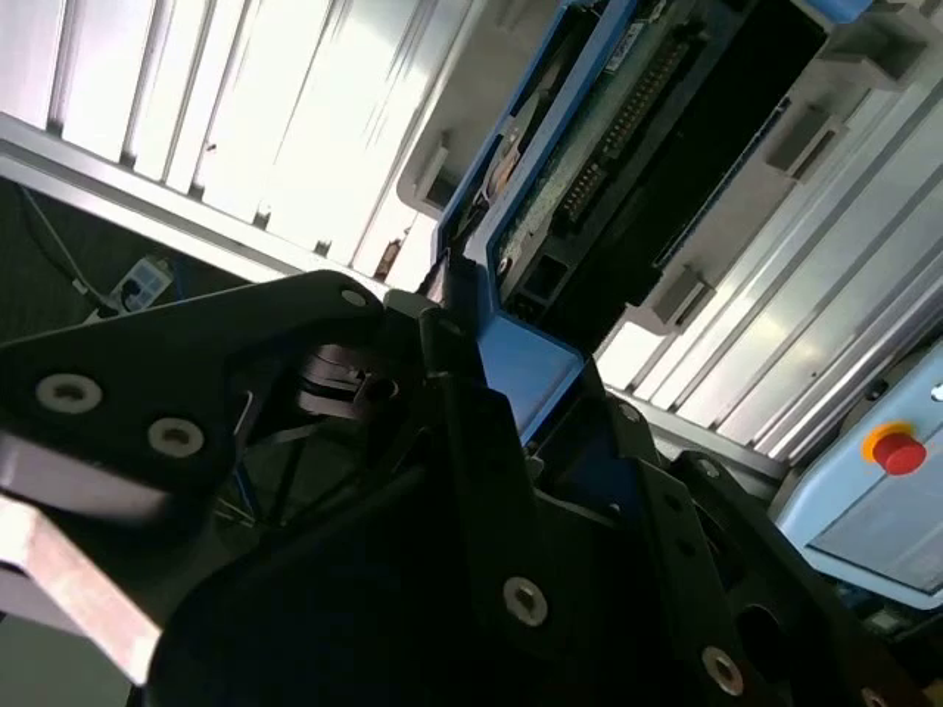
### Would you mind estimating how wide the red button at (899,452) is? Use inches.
1.0in

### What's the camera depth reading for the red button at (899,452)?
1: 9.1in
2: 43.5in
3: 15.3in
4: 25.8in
3

